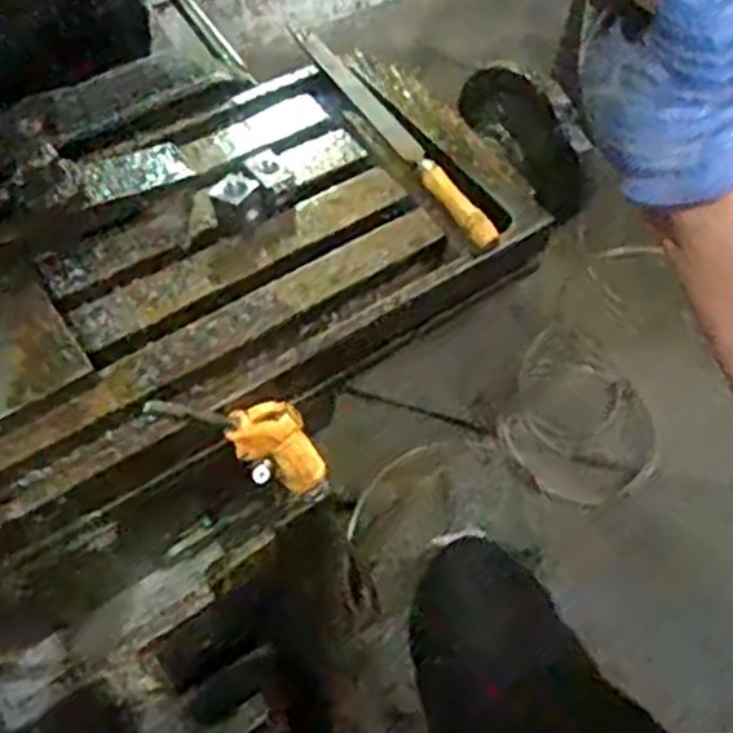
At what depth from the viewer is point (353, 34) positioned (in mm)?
2150

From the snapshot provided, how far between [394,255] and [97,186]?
0.672 feet

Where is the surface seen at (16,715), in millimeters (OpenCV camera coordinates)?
(-231, 226, 610)

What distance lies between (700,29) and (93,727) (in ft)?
1.923

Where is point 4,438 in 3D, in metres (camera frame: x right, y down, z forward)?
(-0.204, 0.039, 0.500)

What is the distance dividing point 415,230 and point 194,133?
188 millimetres

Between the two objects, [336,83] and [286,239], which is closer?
[286,239]

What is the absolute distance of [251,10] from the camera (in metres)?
1.962

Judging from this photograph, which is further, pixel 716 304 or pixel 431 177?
pixel 431 177

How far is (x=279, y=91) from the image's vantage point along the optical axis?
682 millimetres

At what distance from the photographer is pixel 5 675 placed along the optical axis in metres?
0.606

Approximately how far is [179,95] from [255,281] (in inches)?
7.01

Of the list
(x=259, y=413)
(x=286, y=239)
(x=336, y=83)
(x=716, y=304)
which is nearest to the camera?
(x=716, y=304)

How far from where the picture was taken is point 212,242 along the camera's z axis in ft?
1.941

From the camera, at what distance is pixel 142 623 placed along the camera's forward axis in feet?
2.121

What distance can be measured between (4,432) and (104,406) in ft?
0.182

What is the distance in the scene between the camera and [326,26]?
2125 mm

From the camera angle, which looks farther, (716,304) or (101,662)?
(101,662)

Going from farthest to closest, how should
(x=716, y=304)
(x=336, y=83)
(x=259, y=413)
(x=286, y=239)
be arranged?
(x=336, y=83), (x=286, y=239), (x=259, y=413), (x=716, y=304)

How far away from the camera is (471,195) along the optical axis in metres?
0.646

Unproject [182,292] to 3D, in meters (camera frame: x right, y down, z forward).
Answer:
(-0.120, -0.049, 0.567)

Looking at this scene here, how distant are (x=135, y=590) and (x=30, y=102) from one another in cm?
36.2

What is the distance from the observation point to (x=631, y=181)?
12.77 inches
